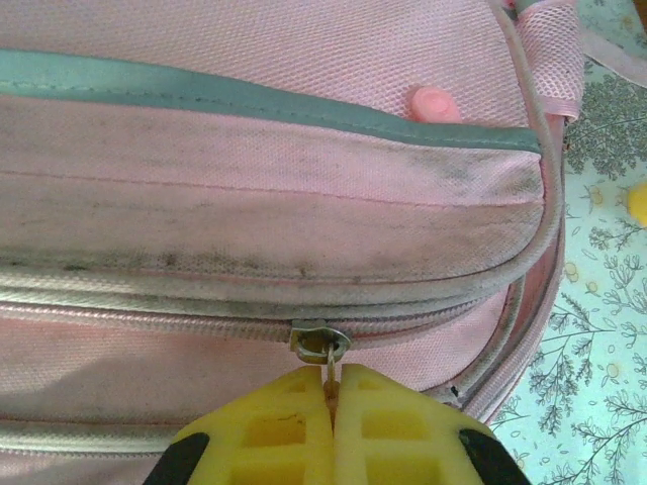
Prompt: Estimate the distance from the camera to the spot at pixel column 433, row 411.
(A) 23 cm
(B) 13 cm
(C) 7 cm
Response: (C)

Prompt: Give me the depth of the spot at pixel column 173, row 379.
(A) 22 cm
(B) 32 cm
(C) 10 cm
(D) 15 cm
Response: (C)

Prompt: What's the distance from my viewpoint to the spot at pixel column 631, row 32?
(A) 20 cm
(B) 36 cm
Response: (B)

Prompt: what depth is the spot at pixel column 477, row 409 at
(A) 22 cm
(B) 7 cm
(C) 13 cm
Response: (C)

